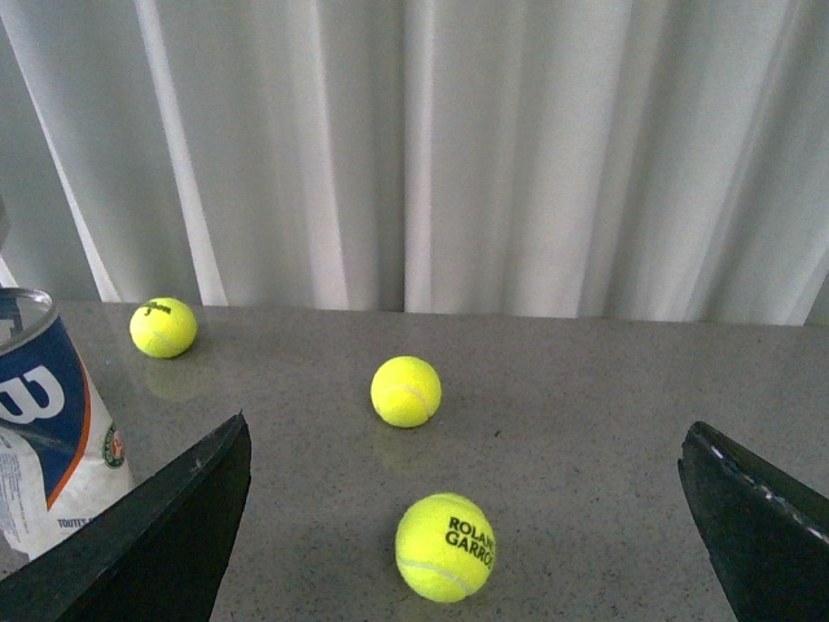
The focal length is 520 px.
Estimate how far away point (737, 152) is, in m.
0.56
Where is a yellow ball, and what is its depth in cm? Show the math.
Position in the image: (444, 543)
Edges: (421, 500), (468, 595)
Apparent span = √((468 - 421)² + (595 - 500)²) = 106 px
Real span ≈ 6.5 cm
Depth = focal length × real span / apparent span = 520 × 6.5 / 106 = 31.9 cm
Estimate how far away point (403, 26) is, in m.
0.54
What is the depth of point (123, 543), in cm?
6.6
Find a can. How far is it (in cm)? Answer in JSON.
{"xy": [65, 469], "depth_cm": 27.9}
